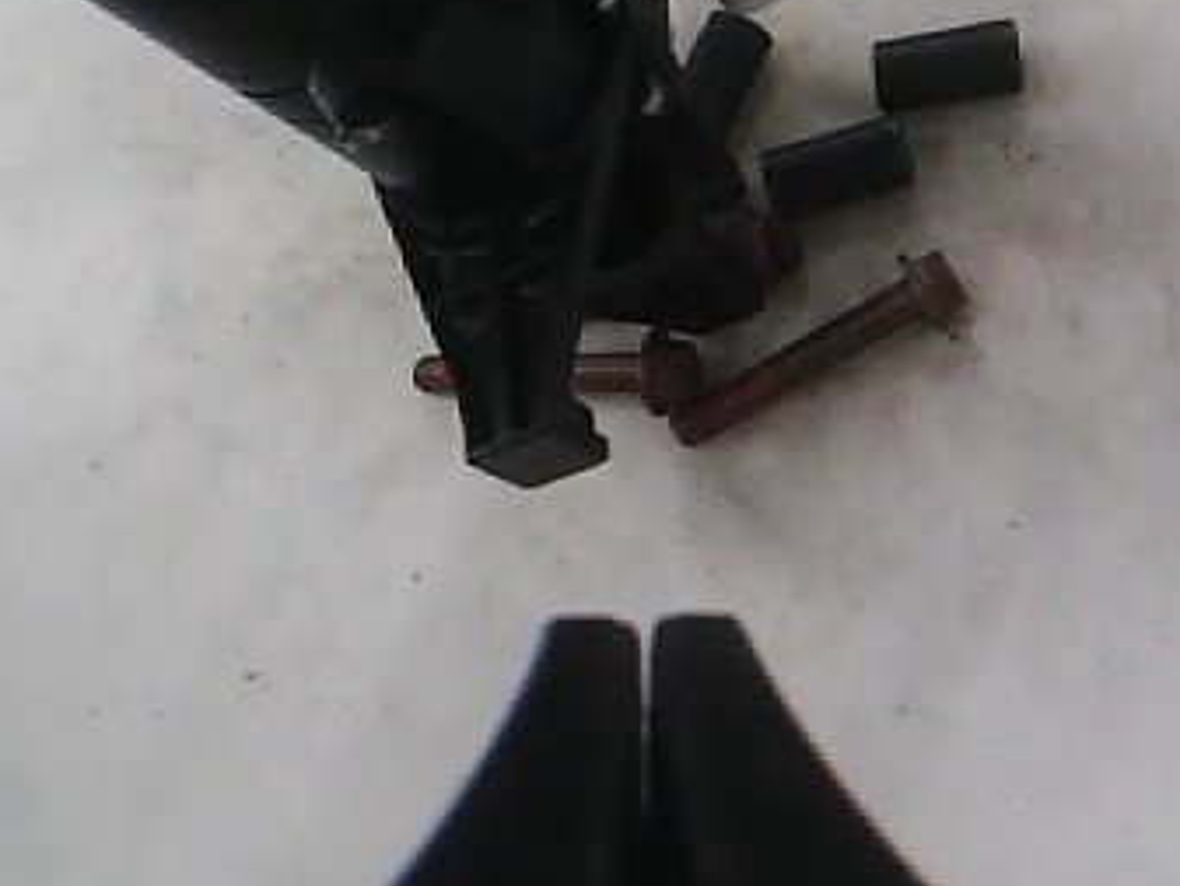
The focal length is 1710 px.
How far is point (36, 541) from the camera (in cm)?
45.3
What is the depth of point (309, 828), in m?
0.397
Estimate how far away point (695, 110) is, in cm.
40.3
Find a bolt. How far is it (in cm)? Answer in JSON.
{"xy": [926, 302], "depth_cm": 38.5}
